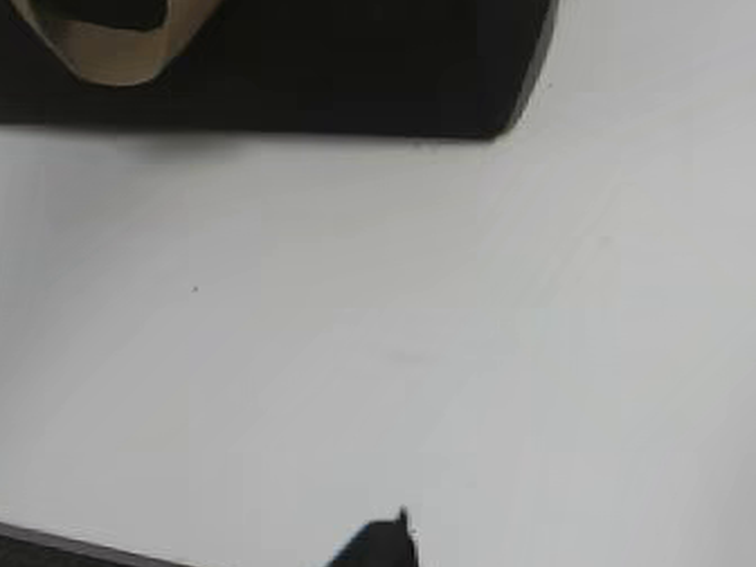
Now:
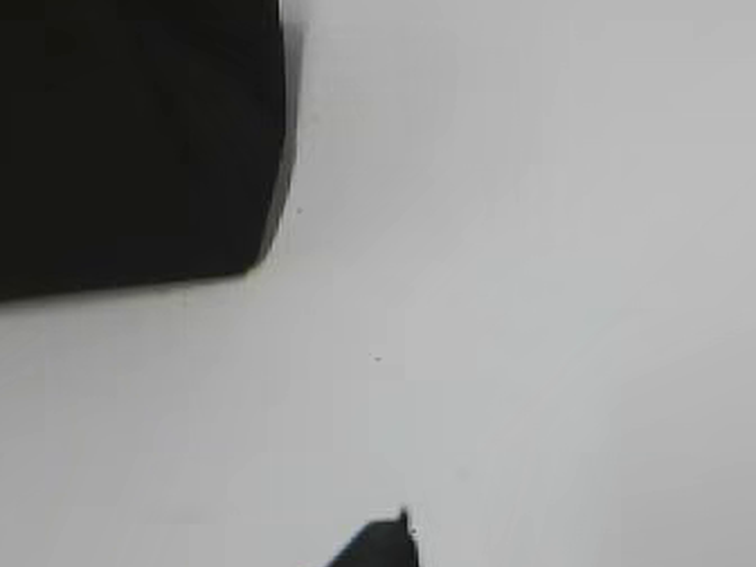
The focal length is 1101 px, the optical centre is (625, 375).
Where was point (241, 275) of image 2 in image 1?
[488, 142]
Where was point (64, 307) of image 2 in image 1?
[324, 148]
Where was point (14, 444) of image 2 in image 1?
[266, 269]
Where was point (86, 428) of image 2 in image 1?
[330, 265]
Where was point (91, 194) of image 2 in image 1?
[366, 43]
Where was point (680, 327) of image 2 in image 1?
out of view
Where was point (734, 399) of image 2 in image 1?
out of view
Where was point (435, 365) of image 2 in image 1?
[658, 259]
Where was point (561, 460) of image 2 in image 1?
out of view
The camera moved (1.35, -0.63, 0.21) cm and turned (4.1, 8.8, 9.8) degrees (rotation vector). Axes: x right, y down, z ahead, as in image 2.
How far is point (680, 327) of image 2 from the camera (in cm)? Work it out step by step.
Same point in image 1: out of view, so can't triangulate
Depth by eye ~ 38.4 cm
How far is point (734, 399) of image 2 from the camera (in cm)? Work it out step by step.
Same point in image 1: out of view, so can't triangulate
Depth by eye ~ 36.7 cm
